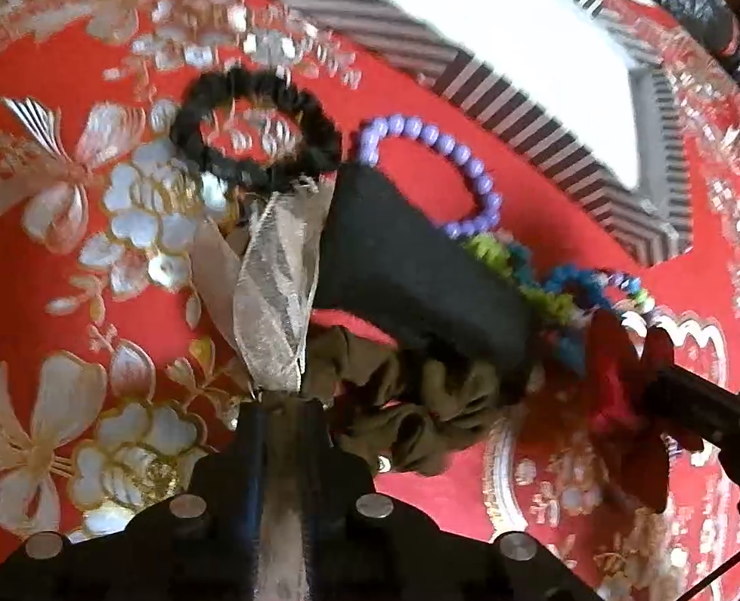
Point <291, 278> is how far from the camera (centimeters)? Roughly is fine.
Close to 13 centimeters.

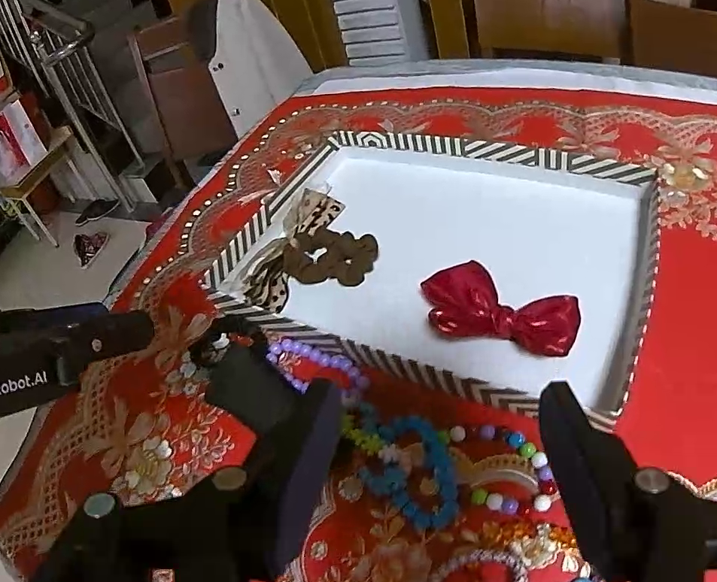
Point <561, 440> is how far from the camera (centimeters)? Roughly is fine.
Close to 9 centimeters.

